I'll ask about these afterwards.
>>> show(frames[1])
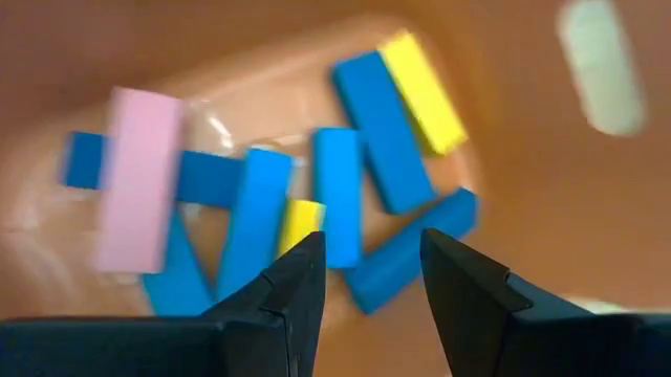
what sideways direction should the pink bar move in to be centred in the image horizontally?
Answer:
right
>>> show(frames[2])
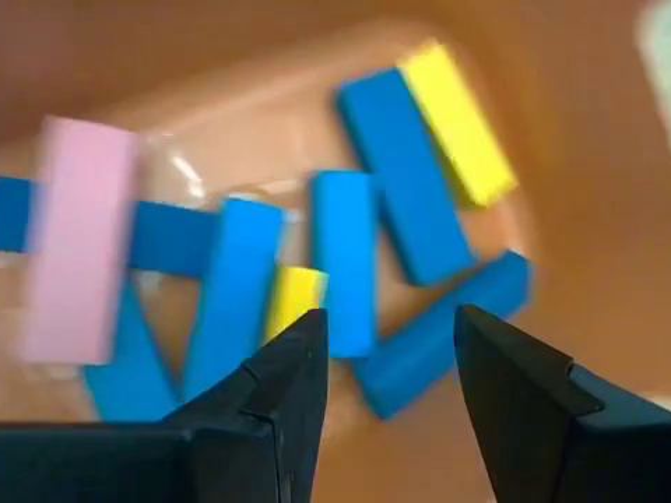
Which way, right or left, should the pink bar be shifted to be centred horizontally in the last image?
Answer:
right
